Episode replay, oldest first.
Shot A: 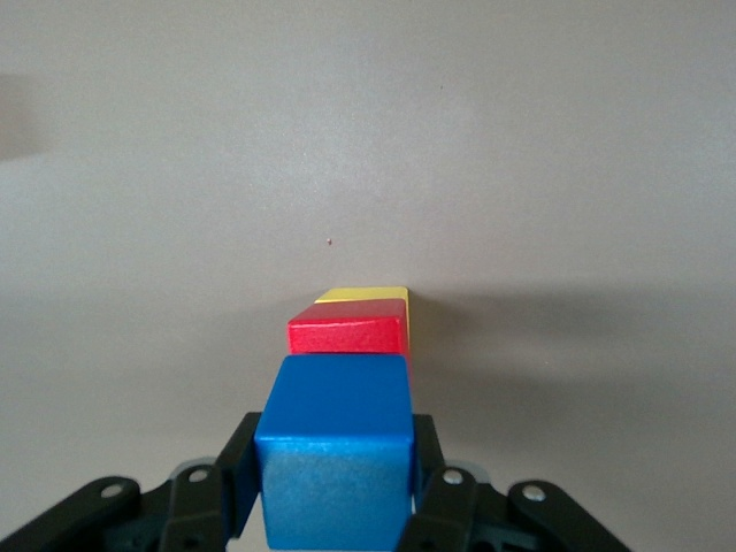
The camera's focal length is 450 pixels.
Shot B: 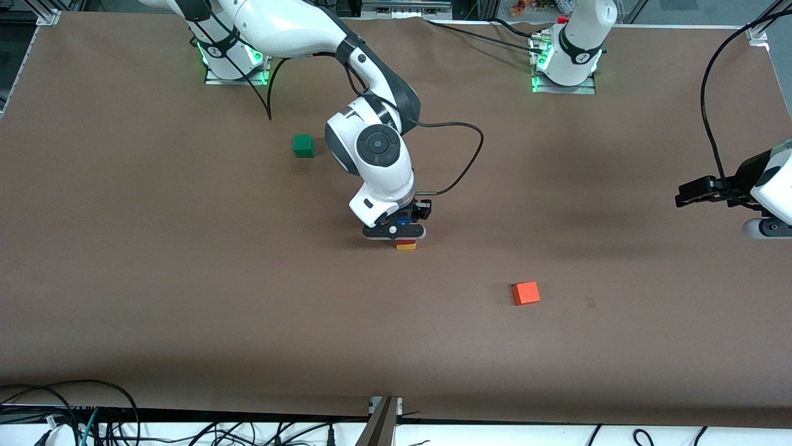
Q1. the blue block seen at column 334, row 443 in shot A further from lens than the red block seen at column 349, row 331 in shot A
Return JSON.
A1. {"answer": false}

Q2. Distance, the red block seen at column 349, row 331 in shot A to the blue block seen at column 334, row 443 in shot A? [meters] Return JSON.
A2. {"answer_m": 0.057}

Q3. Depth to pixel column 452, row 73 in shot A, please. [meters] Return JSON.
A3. {"answer_m": 0.263}

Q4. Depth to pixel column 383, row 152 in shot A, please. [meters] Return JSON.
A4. {"answer_m": 0.273}

